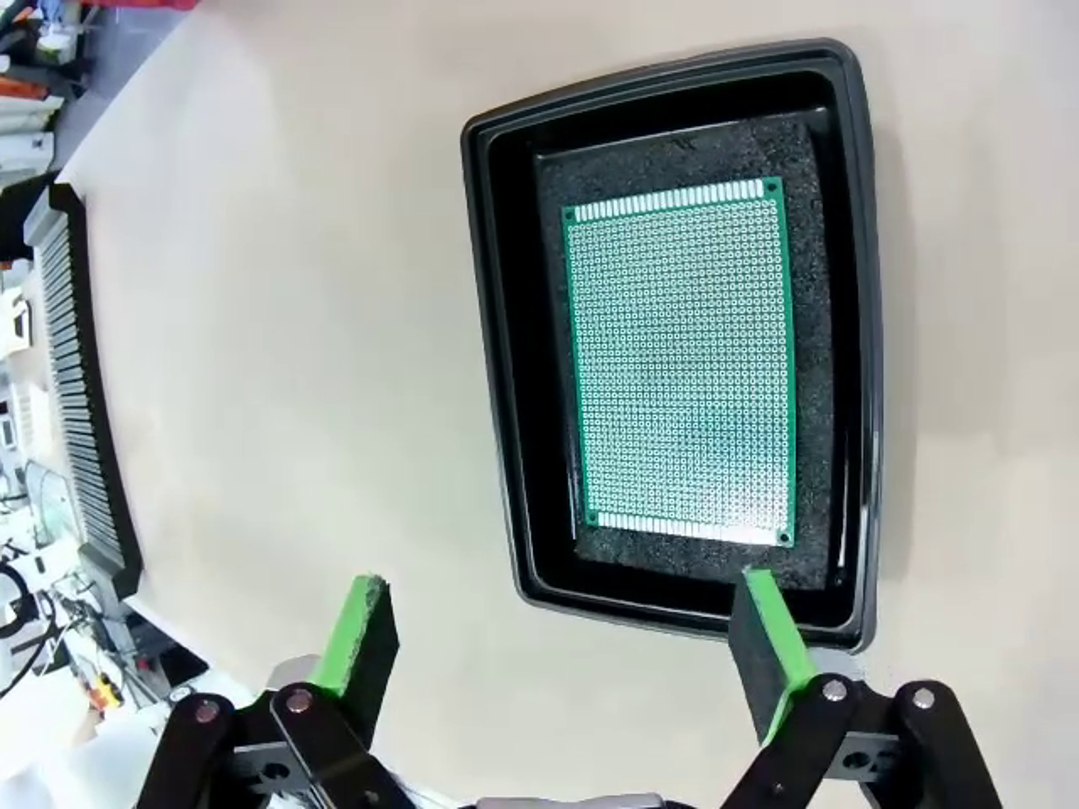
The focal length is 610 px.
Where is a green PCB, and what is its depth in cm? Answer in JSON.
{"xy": [680, 270], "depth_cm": 19.3}
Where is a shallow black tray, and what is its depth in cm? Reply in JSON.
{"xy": [811, 80], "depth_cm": 14.5}
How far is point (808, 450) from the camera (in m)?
0.182
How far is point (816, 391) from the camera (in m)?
0.176
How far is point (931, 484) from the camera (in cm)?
17.2
